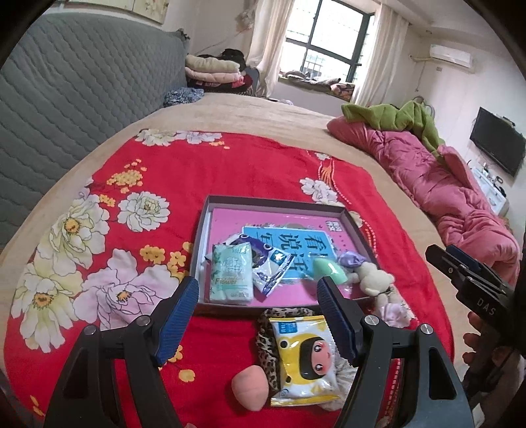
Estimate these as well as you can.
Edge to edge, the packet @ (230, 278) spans 50 mm.
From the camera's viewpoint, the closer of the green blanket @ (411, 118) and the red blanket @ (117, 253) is the red blanket.
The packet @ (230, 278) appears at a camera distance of 238 mm.
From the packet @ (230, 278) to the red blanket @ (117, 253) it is 190 mm.
